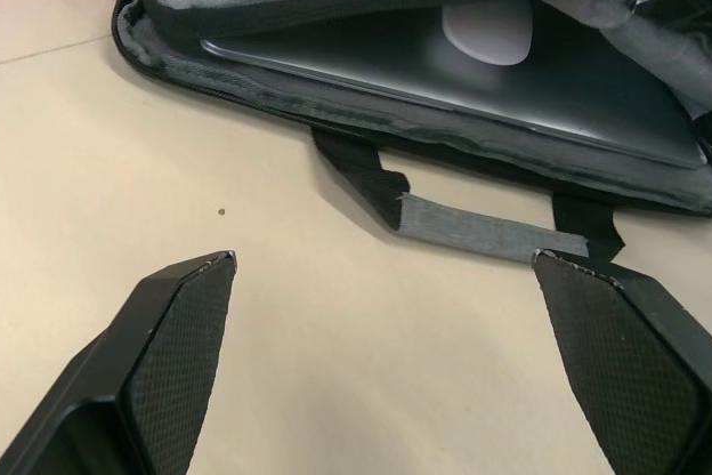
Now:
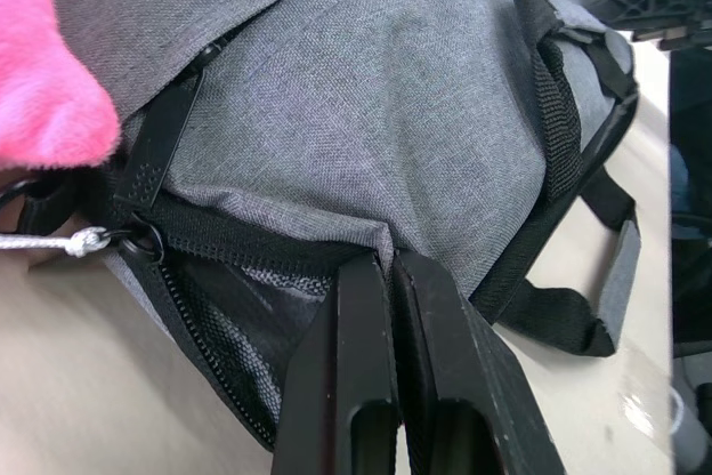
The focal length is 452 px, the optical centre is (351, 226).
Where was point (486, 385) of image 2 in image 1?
on the gripper
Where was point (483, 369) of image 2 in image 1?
on the gripper
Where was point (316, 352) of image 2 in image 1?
on the gripper
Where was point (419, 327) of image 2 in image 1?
on the gripper
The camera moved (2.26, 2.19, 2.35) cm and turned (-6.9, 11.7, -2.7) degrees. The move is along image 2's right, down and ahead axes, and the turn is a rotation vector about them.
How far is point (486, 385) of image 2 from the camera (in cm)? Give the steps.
Match in image 1: it moves with the camera, so can't triangulate
Depth ~ 5.7 cm
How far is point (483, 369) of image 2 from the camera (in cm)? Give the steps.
Match in image 1: it moves with the camera, so can't triangulate
Depth ~ 6.0 cm
